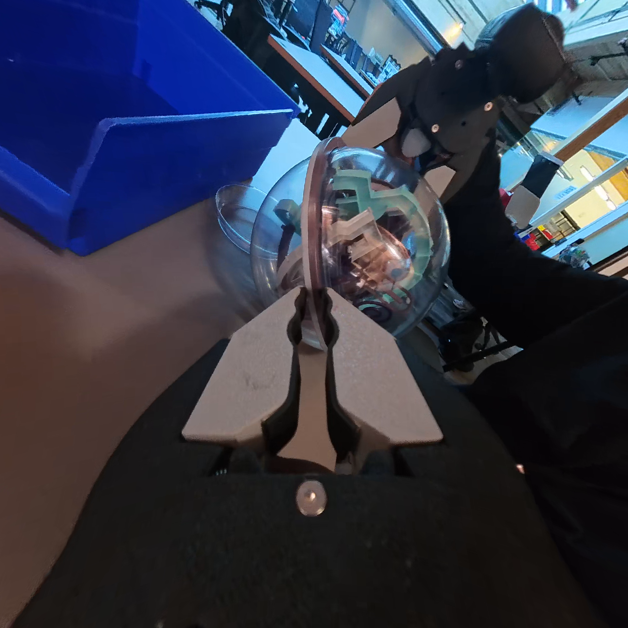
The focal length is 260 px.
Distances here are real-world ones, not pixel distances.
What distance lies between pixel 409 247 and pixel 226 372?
124 millimetres

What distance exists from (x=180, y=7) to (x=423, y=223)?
0.38 meters

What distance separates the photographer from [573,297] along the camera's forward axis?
0.35 meters

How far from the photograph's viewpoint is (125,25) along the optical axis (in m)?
0.29

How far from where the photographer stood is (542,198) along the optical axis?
4.53 meters

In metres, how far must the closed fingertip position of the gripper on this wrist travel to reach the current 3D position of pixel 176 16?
0.38

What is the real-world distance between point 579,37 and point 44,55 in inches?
290.58

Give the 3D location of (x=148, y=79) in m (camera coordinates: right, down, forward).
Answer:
(-0.210, -0.298, 0.335)

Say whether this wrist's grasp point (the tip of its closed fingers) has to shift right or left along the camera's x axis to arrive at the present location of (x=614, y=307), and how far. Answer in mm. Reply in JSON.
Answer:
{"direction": "right", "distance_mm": 349}

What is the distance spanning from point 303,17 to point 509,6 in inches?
146.03

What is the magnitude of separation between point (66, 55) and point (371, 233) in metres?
0.37

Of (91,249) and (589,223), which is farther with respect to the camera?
(589,223)

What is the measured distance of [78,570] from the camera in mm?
44

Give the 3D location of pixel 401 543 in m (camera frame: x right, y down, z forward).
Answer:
(0.015, 0.039, 0.044)

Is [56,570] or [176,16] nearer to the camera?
[56,570]

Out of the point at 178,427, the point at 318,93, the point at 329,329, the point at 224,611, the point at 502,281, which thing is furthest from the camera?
the point at 318,93

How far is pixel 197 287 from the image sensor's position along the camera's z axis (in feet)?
0.71

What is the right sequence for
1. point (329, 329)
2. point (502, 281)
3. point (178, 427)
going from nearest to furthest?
1. point (178, 427)
2. point (329, 329)
3. point (502, 281)

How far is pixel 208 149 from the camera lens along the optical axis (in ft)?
0.67

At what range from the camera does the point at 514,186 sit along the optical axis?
15.904 feet

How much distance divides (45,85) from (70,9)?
0.08 metres

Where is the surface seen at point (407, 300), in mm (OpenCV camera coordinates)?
(56, -8, 157)

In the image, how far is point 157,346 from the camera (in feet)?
0.57

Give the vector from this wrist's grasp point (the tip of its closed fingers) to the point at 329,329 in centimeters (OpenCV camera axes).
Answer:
(0.7, 2.2, -4.3)

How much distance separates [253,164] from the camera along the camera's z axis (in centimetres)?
32.6

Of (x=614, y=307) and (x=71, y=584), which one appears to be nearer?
(x=71, y=584)

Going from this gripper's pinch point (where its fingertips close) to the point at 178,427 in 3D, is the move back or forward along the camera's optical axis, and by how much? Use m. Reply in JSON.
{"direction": "back", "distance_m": 0.086}
